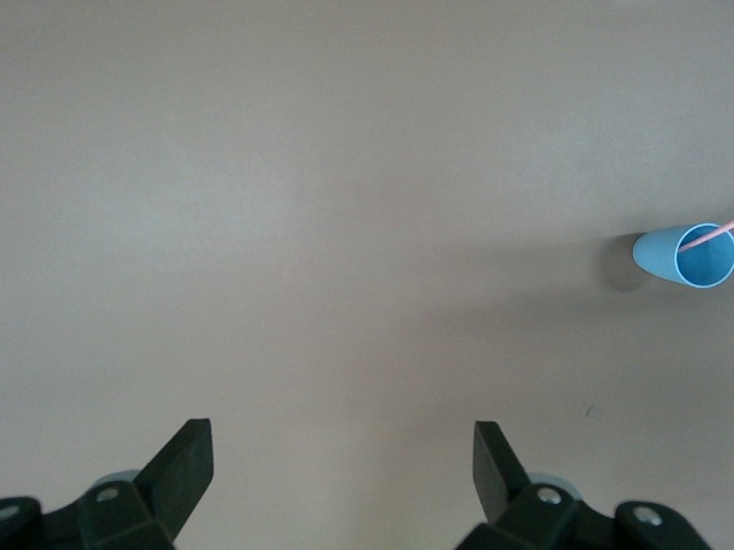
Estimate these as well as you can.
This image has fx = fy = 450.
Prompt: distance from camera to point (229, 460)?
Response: About 0.651 m

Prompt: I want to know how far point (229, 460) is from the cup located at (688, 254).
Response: About 0.709 m

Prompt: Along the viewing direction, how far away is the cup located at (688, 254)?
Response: About 0.600 m

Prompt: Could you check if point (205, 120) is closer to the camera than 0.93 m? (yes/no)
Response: Yes

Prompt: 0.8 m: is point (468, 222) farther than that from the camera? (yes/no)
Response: No

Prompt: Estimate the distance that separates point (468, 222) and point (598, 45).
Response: About 0.292 m

